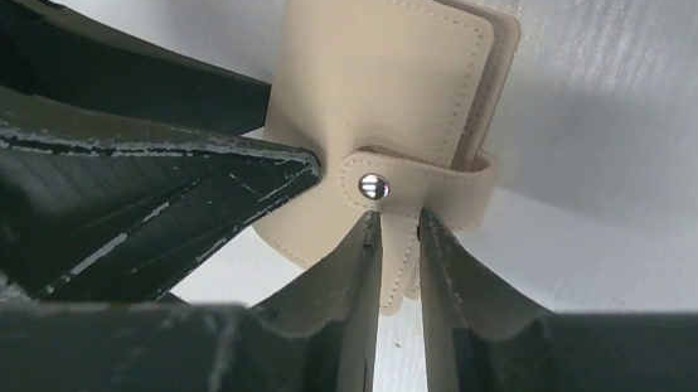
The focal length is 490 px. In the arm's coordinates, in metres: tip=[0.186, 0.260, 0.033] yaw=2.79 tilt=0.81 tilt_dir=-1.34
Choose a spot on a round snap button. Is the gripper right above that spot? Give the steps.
Round snap button: at (374, 184)
Where the gripper would land: (408, 216)
Gap right in the image ≈ -0.010 m
Gap up in the image ≈ 0.009 m
Image right, in the arm's axes = (cos(yaw), sin(yaw)) = (cos(2.79), sin(2.79)) = (-0.939, 0.344)
Image up, in the arm's axes = (-sin(yaw), cos(yaw)) = (-0.344, -0.939)
Move = gap right × image right + gap up × image up = -0.010 × (-0.939, 0.344) + 0.009 × (-0.344, -0.939) = (0.006, -0.012) m
Target = tip + move = (0.186, 0.260) + (0.006, -0.012) = (0.192, 0.248) m
Length of the move = √(0.006² + (-0.012)²) = 0.013 m
Lined up (within 0.02 m)? 0.013 < 0.02, so yes
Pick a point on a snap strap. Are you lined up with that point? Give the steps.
Snap strap: at (406, 260)
Where the gripper would land: (408, 216)
Gap right in the image ≈ -0.002 m
Gap up in the image ≈ -0.017 m
Image right, in the arm's axes = (cos(yaw), sin(yaw)) = (cos(2.79), sin(2.79)) = (-0.939, 0.344)
Image up, in the arm's axes = (-sin(yaw), cos(yaw)) = (-0.344, -0.939)
Move = gap right × image right + gap up × image up = -0.002 × (-0.939, 0.344) + (-0.017) × (-0.344, -0.939) = (0.008, 0.015) m
Target = tip + move = (0.186, 0.260) + (0.008, 0.015) = (0.194, 0.275) m
Length of the move = √(0.008² + 0.015²) = 0.017 m
Lined up (within 0.02 m)? 0.017 < 0.02, so yes
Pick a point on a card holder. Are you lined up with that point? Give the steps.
Card holder: at (379, 57)
Where the gripper would land: (408, 216)
Gap right in the image ≈ -0.010 m
Gap up in the image ≈ 0.048 m
Image right, in the arm's axes = (cos(yaw), sin(yaw)) = (cos(2.79), sin(2.79)) = (-0.939, 0.344)
Image up, in the arm's axes = (-sin(yaw), cos(yaw)) = (-0.344, -0.939)
Move = gap right × image right + gap up × image up = -0.010 × (-0.939, 0.344) + 0.048 × (-0.344, -0.939) = (-0.007, -0.049) m
Target = tip + move = (0.186, 0.260) + (-0.007, -0.049) = (0.179, 0.211) m
Length of the move = √((-0.007)² + (-0.049)²) = 0.049 m
Lined up (within 0.02 m)? 0.049 ≥ 0.02, so no
